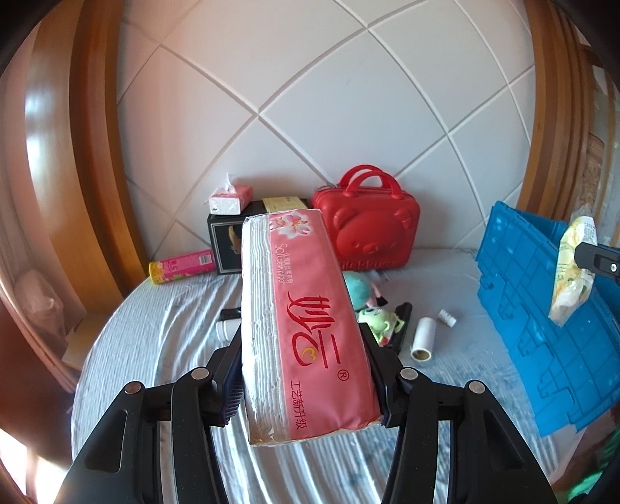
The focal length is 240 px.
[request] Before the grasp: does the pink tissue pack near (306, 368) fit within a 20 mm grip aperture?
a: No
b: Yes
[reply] a
